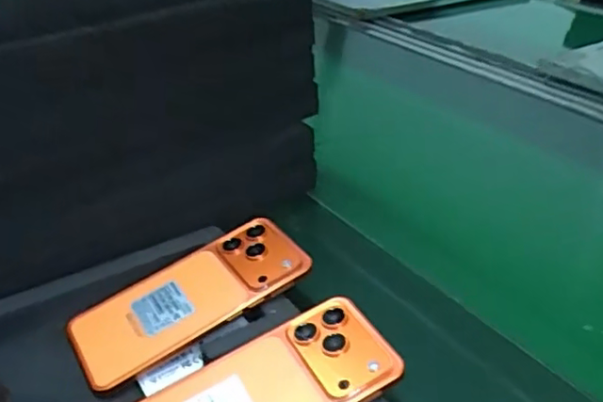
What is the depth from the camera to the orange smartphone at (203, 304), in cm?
43.4
